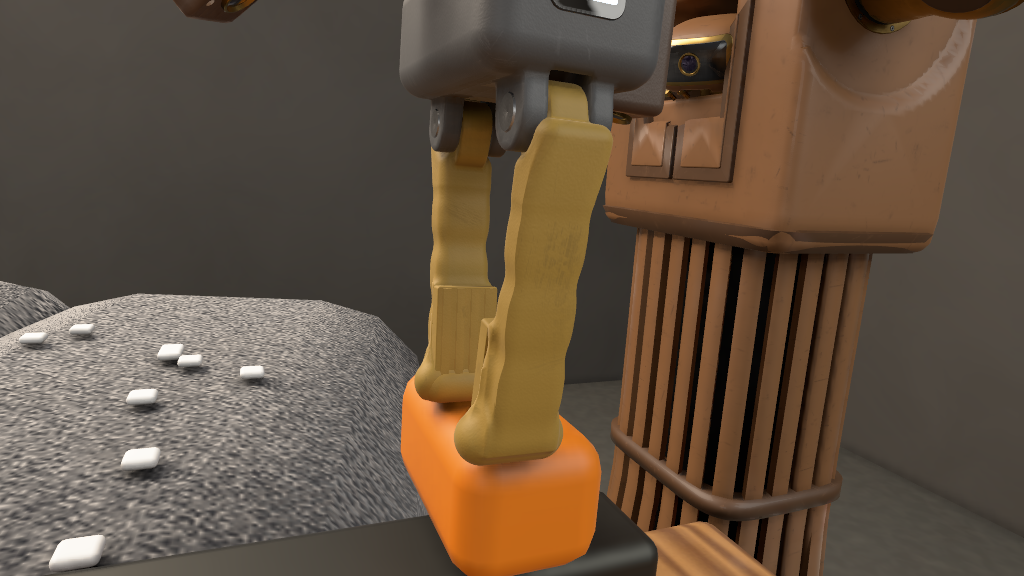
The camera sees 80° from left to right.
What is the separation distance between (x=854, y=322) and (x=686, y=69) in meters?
0.35

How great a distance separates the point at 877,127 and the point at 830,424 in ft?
1.12

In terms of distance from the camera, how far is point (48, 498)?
1.249 ft

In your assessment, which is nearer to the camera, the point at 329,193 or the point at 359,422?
the point at 359,422

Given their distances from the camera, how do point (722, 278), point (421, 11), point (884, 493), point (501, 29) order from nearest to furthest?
point (501, 29)
point (421, 11)
point (722, 278)
point (884, 493)

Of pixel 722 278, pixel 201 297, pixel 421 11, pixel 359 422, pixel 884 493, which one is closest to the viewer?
pixel 421 11

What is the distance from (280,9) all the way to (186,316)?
147.2 centimetres

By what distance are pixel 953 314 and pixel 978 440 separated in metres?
0.37

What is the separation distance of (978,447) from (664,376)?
158.1cm

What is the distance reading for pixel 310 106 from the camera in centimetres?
201.6

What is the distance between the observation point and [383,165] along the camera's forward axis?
7.039 feet

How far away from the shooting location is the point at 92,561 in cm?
31.3

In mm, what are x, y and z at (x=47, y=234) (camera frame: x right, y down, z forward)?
(-1378, -159, 1810)

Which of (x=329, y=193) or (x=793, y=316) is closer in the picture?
(x=793, y=316)

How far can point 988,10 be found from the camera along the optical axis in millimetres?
498

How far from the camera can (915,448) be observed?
6.364 feet

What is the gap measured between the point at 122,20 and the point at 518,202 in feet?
6.98

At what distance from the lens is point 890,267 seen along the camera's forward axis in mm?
2012

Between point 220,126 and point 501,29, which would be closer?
point 501,29

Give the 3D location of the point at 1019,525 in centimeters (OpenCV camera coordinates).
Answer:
(139.5, 65.3, 167.8)

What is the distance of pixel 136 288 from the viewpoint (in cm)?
192.8

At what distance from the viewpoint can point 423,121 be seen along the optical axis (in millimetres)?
2169

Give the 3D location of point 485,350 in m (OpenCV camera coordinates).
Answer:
(-0.007, 0.017, 0.163)
